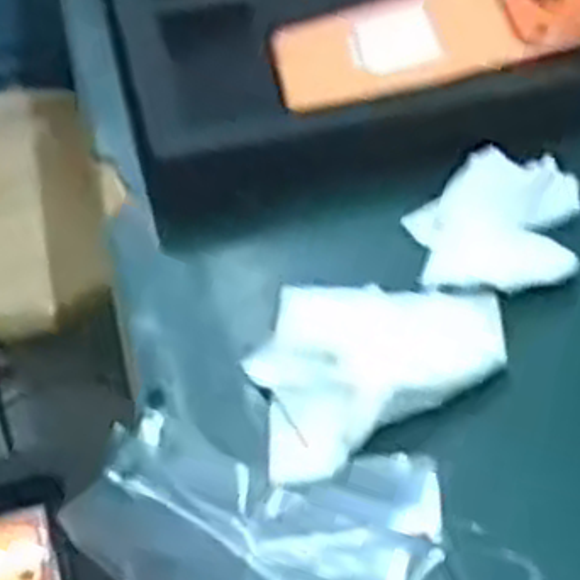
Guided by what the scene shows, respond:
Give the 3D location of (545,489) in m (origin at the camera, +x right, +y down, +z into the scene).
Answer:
(0.098, 0.077, 0.482)

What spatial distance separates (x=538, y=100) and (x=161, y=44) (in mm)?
192

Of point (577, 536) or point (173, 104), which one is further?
point (173, 104)

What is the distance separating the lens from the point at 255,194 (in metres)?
0.584

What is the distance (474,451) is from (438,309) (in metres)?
0.063

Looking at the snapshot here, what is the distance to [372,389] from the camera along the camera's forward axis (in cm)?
46.6

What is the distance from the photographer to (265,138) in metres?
0.587

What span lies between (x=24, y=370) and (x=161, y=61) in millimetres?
844

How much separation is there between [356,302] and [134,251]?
0.118 m

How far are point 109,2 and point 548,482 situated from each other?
0.356 meters

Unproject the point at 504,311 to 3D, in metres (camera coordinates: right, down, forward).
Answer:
(0.090, 0.009, 0.525)

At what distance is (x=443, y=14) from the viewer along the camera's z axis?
62.1cm

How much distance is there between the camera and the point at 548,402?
0.501 metres

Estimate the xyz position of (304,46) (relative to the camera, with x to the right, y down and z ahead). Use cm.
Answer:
(0.7, -12.2, 62.9)

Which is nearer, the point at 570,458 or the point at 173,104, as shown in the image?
the point at 570,458

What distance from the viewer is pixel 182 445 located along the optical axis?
1.540 feet

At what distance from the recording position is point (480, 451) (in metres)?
0.491

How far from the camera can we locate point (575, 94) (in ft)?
1.927

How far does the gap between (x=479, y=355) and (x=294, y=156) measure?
142 mm

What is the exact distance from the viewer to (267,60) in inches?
24.76
